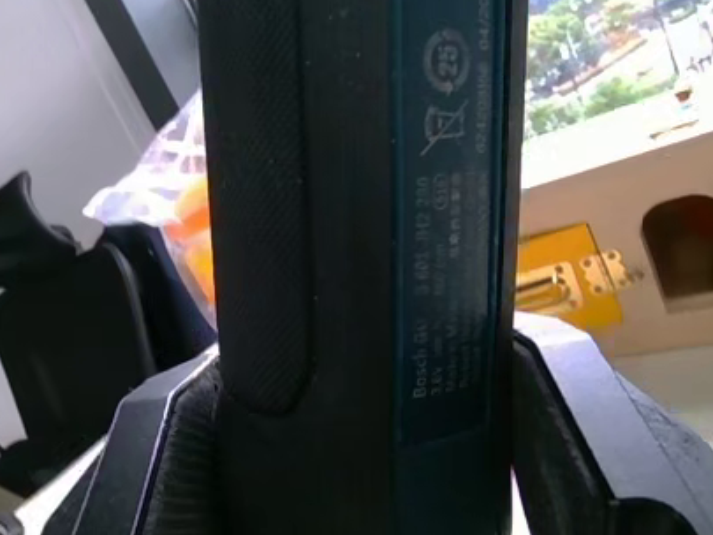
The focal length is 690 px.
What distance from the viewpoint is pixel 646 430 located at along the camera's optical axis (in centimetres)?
6.5

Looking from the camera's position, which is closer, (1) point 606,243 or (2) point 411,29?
(2) point 411,29

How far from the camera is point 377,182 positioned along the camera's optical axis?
0.217ft

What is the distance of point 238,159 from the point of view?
0.231ft

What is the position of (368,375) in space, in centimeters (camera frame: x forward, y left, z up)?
(6.9, -0.1, -1.1)

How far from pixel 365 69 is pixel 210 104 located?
1.7cm

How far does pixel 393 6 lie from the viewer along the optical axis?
0.210 feet

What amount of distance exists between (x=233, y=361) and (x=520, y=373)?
3.2 cm

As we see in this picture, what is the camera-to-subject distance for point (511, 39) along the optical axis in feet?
0.230

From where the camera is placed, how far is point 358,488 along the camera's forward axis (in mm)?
72

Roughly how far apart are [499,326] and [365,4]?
3.5cm

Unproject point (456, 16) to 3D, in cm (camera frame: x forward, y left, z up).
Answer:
(6.6, -0.9, 2.3)

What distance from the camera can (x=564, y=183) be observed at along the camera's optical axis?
0.390 metres

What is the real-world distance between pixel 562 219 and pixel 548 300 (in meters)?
0.048

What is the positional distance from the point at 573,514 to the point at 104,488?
4.5 centimetres

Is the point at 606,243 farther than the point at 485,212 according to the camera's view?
Yes

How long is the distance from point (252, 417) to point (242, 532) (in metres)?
0.016

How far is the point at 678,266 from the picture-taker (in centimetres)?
38.7

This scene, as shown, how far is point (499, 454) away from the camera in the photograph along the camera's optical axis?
0.260ft

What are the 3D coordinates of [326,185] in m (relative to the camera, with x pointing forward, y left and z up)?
(0.067, 0.003, 0.008)
